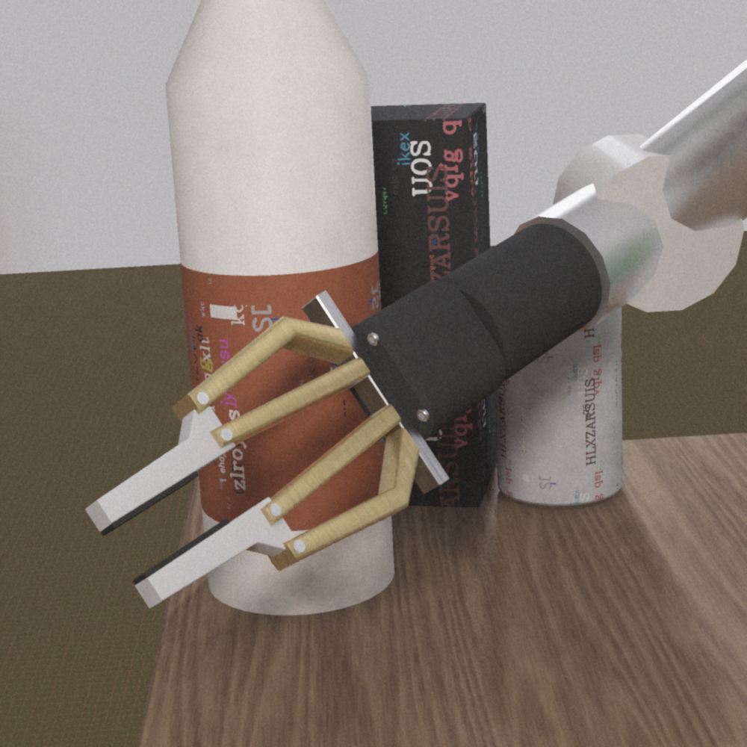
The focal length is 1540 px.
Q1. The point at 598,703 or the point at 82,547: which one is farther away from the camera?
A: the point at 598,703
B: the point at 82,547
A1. B

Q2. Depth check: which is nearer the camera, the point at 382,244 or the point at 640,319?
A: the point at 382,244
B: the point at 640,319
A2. A

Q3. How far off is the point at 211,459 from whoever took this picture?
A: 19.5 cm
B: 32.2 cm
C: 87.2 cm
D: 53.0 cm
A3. D

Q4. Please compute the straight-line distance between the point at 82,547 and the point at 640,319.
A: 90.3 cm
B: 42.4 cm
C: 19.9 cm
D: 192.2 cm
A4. D

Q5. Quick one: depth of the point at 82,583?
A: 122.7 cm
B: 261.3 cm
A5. B

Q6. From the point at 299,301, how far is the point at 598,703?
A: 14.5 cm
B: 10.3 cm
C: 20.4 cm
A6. C

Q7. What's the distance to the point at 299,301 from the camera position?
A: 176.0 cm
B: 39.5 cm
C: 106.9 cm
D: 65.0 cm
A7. D

